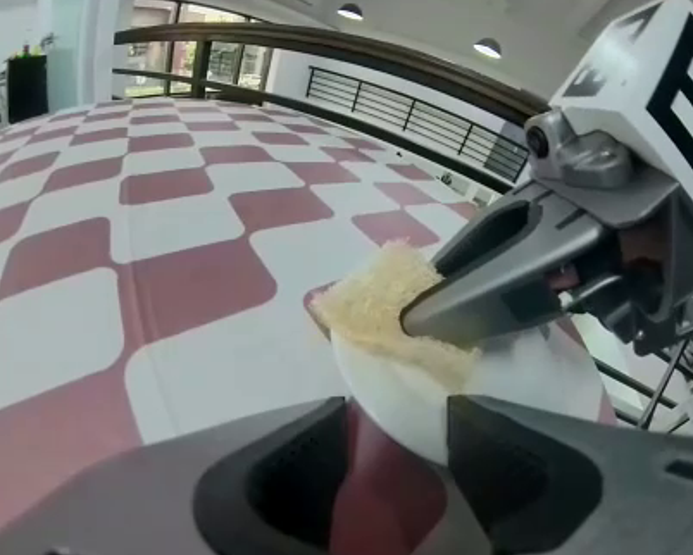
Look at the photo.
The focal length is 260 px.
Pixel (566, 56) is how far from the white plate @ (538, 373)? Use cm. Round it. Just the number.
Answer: 642
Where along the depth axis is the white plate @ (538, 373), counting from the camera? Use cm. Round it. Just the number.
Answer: 12
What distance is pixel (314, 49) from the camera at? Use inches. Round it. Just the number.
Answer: 24
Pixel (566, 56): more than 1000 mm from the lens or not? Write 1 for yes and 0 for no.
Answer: 1
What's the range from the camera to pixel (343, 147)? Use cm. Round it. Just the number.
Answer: 43
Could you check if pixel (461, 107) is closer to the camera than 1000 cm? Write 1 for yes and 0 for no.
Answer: 1
